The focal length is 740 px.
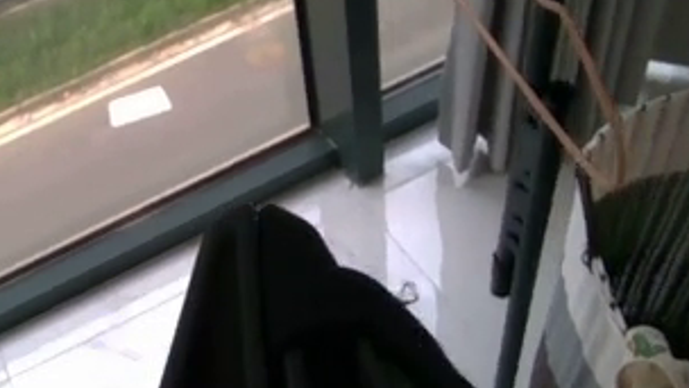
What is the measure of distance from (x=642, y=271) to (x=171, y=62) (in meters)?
0.850

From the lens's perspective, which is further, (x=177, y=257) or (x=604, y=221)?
(x=177, y=257)

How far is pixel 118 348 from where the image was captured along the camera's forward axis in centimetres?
130.6

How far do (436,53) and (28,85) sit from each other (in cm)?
86.6

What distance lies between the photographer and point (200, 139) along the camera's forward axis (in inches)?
56.95

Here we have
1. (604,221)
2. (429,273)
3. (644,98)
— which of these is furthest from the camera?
(644,98)

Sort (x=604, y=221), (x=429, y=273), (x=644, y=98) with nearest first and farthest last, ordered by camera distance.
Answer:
(x=604, y=221)
(x=429, y=273)
(x=644, y=98)

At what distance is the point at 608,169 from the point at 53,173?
2.961ft

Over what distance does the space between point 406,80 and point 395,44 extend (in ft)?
0.344

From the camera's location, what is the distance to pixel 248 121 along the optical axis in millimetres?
1489

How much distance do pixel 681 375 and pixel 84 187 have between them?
1.023 m

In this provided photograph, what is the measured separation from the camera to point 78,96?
4.061ft

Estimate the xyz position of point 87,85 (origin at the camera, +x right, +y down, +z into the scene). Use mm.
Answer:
(-447, -192, 1233)

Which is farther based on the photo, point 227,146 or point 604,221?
point 227,146

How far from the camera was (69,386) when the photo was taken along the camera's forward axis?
1.252 m

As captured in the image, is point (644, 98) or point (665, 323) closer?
point (665, 323)

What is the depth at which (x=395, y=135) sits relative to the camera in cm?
162.1

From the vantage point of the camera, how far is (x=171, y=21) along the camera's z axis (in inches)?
49.69

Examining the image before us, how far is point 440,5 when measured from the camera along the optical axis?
1584mm

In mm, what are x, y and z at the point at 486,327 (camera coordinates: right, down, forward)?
(233, 232, 1331)

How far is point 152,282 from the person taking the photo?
140.1cm

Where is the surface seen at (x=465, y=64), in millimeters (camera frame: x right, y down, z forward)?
(202, -227, 1400)

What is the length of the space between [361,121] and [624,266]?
1.689ft
